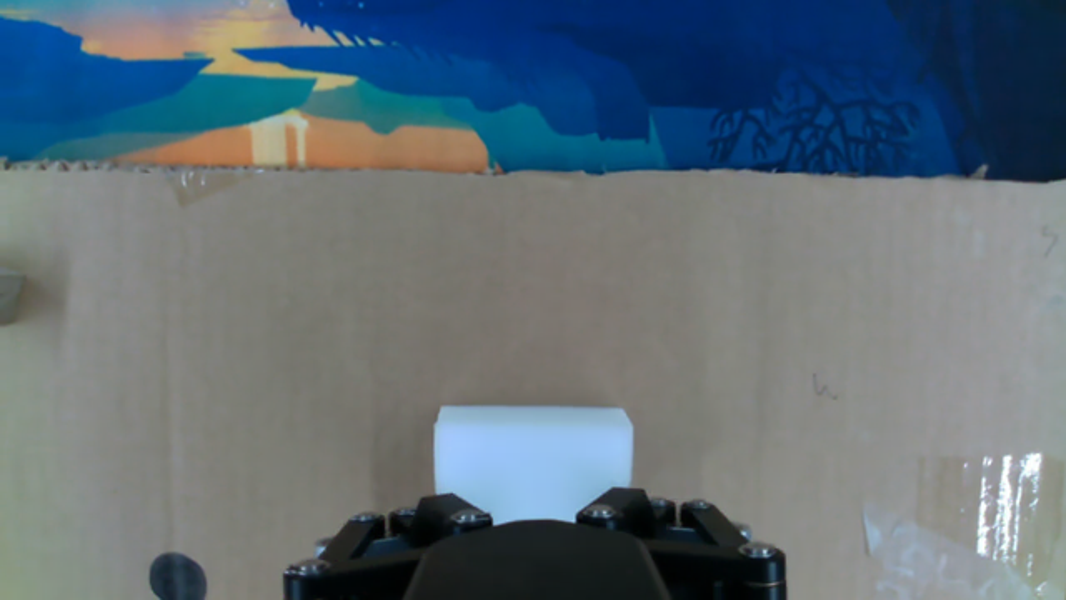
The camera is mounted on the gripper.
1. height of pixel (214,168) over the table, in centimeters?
0.0 centimeters
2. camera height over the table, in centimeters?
28.8 centimeters
